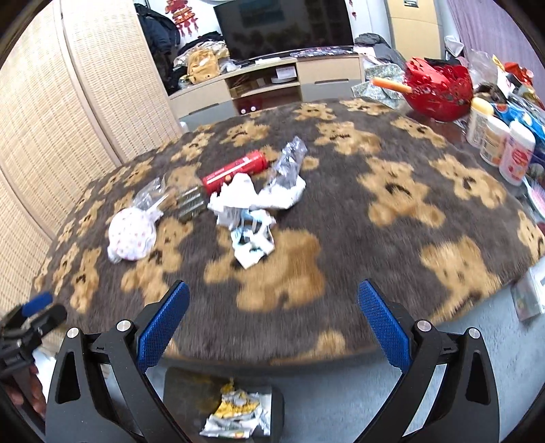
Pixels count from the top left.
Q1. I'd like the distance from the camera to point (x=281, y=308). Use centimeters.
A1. 16.1 centimeters

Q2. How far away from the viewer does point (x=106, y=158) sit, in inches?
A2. 24.9 inches

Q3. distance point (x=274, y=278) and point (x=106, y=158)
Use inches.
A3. 34.5 inches

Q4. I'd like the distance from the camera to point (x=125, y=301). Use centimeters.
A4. 19.7 centimeters

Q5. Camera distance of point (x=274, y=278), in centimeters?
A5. 18.0 centimeters

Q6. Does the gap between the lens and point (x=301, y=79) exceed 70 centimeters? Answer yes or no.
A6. Yes

